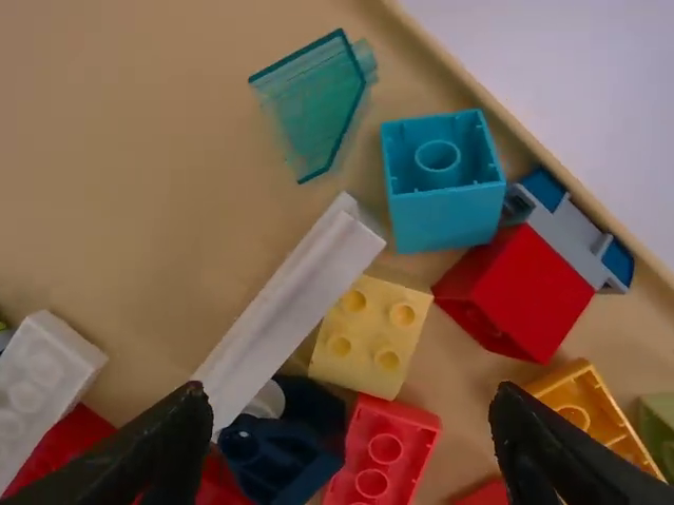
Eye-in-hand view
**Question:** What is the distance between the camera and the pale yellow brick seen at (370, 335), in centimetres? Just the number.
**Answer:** 13.6

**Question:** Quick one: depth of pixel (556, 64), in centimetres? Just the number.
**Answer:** 13.1

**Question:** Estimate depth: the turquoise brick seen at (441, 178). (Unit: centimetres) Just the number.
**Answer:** 12.0

